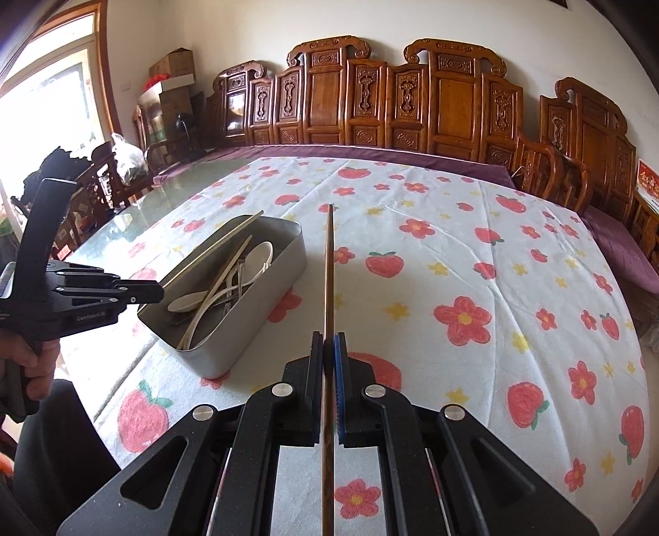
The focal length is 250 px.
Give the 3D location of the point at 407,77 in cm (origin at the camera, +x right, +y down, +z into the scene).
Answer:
(39.7, -99.9, 92.4)

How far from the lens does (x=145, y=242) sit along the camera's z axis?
445mm

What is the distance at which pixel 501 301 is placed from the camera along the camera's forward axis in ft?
0.844

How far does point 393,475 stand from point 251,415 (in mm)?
44

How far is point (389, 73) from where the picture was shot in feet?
3.111

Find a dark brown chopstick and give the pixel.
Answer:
(328, 268)

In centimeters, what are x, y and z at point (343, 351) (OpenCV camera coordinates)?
(0.7, 3.1, 10.6)

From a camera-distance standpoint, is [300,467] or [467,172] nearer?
[300,467]

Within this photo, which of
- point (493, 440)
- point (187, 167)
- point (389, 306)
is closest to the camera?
point (493, 440)

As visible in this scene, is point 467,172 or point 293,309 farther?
point 467,172

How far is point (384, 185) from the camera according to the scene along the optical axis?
51.1cm

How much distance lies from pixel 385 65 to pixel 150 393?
1.492m

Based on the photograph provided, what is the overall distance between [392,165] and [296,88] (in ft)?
3.515

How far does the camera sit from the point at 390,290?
29.0 centimetres

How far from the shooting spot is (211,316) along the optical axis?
0.275 meters

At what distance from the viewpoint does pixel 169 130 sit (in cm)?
138.3

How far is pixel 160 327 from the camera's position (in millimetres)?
251

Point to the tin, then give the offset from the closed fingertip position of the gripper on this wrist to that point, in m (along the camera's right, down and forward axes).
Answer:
(263,313), offset (-0.069, 0.000, 0.131)

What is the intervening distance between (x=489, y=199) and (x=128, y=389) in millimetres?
703
